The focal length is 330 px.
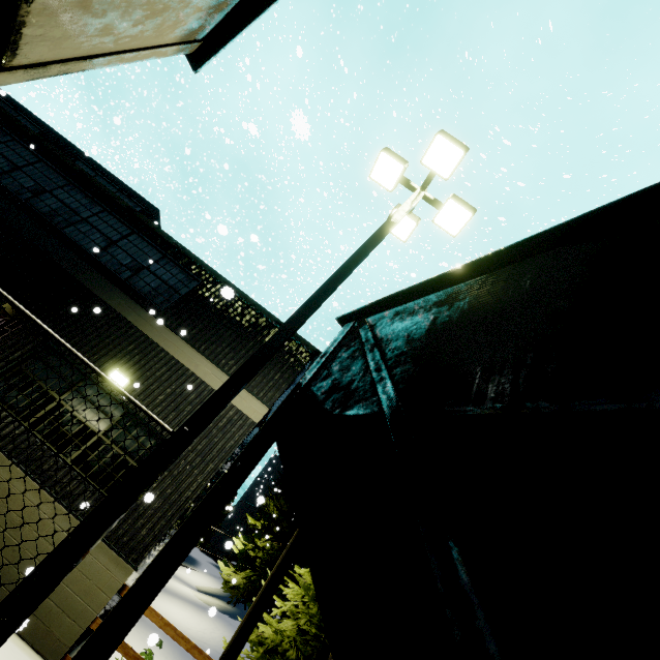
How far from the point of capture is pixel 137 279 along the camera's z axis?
9.38 meters

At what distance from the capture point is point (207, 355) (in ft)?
28.7

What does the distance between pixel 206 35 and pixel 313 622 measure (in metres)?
9.91

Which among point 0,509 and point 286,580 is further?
point 286,580

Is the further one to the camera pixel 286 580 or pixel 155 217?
pixel 155 217

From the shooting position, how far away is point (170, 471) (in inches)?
283

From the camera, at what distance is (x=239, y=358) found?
897 centimetres

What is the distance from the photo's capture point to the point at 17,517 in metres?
6.10

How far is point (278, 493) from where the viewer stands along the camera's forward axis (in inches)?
862

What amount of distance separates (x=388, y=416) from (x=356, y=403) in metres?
0.31

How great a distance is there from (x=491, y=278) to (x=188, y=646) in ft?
27.2

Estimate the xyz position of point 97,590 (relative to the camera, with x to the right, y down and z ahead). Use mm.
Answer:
(-4148, 4650, 5938)

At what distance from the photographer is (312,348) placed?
9666 mm

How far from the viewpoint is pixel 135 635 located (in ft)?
29.0

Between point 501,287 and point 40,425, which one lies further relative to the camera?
point 40,425

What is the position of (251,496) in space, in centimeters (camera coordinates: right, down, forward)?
(-868, 1854, 3710)

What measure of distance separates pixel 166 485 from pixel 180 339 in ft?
11.5

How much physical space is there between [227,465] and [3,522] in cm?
415

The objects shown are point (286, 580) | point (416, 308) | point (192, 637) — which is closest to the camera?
point (416, 308)

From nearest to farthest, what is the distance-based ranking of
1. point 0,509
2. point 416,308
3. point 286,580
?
point 416,308 → point 0,509 → point 286,580

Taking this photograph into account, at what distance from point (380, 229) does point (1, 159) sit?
12.0 meters

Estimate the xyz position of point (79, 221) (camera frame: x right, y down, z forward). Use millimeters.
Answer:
(-7373, -3196, 9758)

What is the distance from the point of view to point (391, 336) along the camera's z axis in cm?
207
